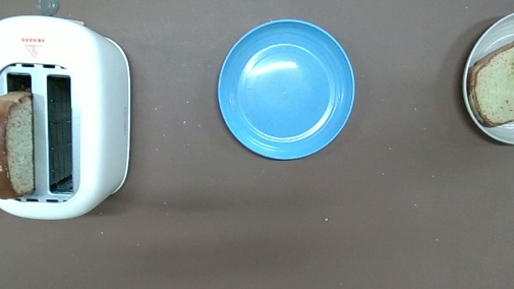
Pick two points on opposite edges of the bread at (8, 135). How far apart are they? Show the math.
Actual span: about 10.2 cm
Opposite edges: (7, 94), (10, 198)
Span in pixels = sqrt((10 - 7)^2 + (198 - 94)^2) = 104 px
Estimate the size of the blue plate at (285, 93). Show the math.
Actual span: about 19.7 cm
Opposite edges: (237, 138), (335, 40)
Span in pixels = sqrt((335 - 237)^2 + (138 - 40)^2) = 139 px
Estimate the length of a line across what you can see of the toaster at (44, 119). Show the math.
Actual span: about 21.8 cm
Opposite edges: (40, 218), (50, 16)
Span in pixels = sqrt((50 - 40)^2 + (218 - 16)^2) = 202 px
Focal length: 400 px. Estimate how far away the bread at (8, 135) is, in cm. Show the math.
Depth = focal length * actual span / span in pixels = 400 * 10.2 / 104 = 39.2 cm
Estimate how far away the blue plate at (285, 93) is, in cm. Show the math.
Depth = focal length * actual span / span in pixels = 400 * 19.7 / 139 = 56.7 cm
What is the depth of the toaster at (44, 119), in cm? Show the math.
Depth = focal length * actual span / span in pixels = 400 * 21.8 / 202 = 43.2 cm
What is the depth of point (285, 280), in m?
0.647
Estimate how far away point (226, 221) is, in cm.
62.4
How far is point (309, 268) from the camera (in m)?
0.646
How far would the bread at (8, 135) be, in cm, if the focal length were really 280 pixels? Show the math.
Depth = focal length * actual span / span in pixels = 280 * 10.2 / 104 = 27.5 cm
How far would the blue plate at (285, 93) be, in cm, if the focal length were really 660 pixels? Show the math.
Depth = focal length * actual span / span in pixels = 660 * 19.7 / 139 = 93.5 cm
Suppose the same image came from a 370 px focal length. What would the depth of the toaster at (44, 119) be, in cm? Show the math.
Depth = focal length * actual span / span in pixels = 370 * 21.8 / 202 = 39.9 cm
